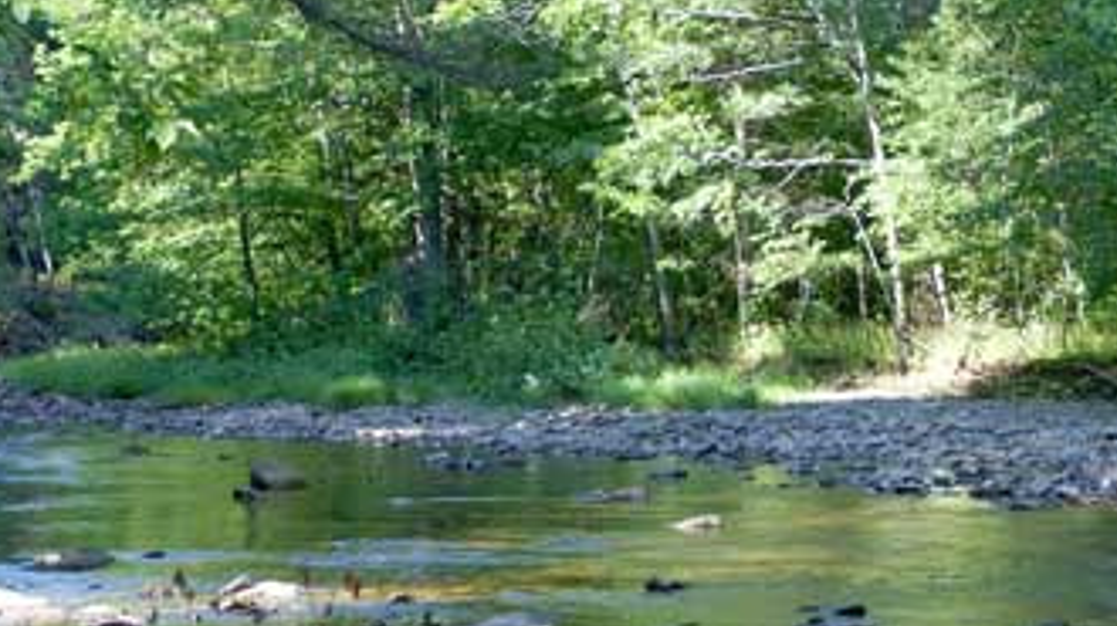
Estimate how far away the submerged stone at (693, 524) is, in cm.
1128.9
